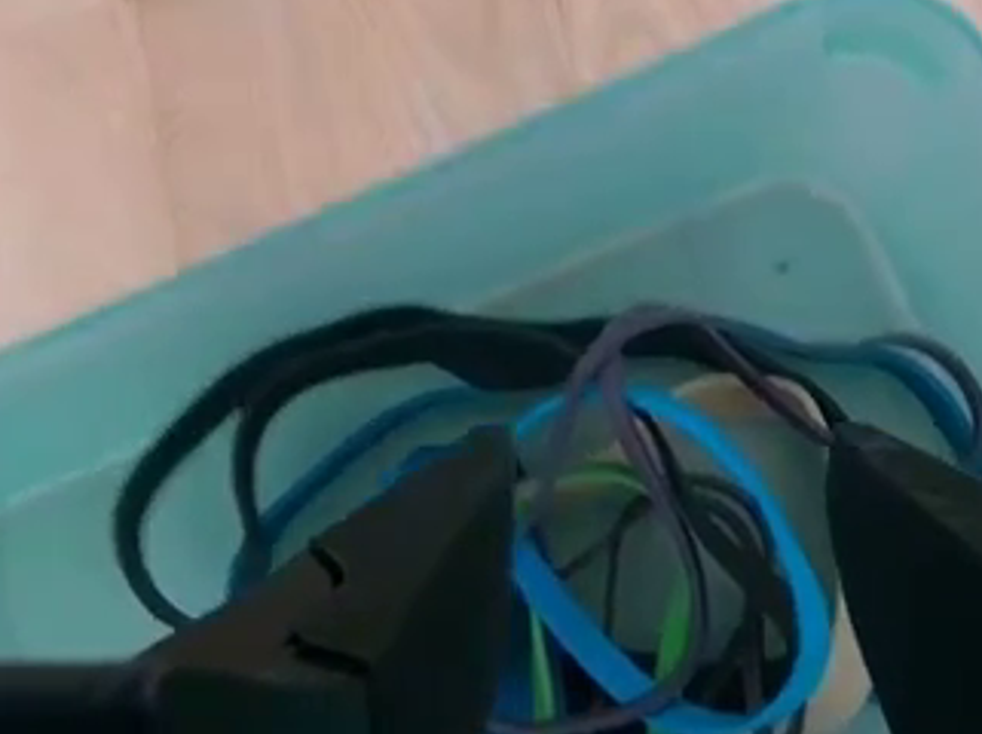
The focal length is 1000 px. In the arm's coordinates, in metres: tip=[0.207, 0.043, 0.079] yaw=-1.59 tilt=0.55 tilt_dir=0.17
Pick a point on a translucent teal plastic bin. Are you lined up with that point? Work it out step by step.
Translucent teal plastic bin: pixel (793, 181)
Where the gripper would land: (684, 470)
Gap right in the image ≈ 0.024 m
Gap up in the image ≈ 0.059 m
Image right, in the arm's axes = (cos(yaw), sin(yaw)) = (cos(-1.59), sin(-1.59)) = (-0.019, -1.000)
Image up, in the arm's axes = (-sin(yaw), cos(yaw)) = (1.000, -0.019)
Move = gap right * image right + gap up * image up = 0.024 * (-0.019, -1.000) + 0.059 * (1.000, -0.019) = (0.059, -0.025) m
New position = tip + move = (0.207, 0.043) + (0.059, -0.025) = (0.266, 0.018) m
Length of the move = sqrt(0.059^2 + (-0.025)^2) = 0.064 m
Lined up (within 0.02 m)? 0.064 >= 0.02, so no
